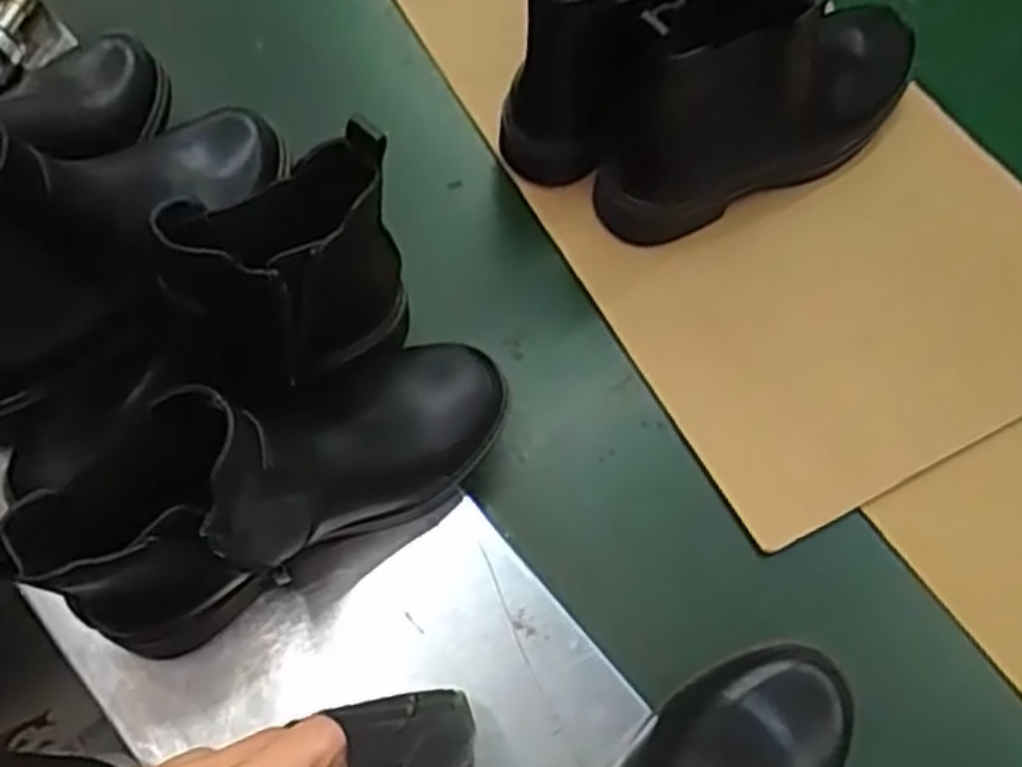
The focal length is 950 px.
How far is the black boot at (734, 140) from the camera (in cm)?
61.0
